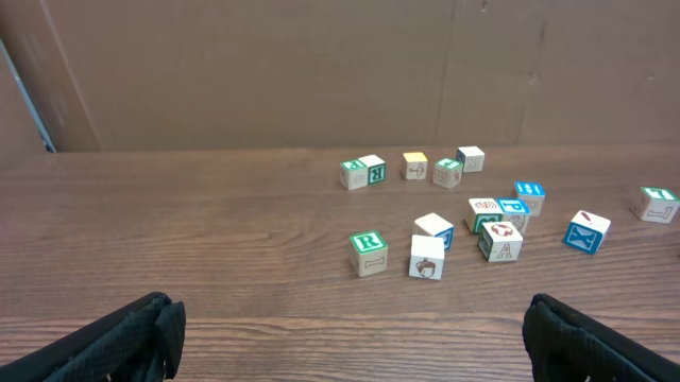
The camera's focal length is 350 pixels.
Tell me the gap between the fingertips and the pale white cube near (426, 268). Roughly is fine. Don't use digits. Twenty-five centimetres.
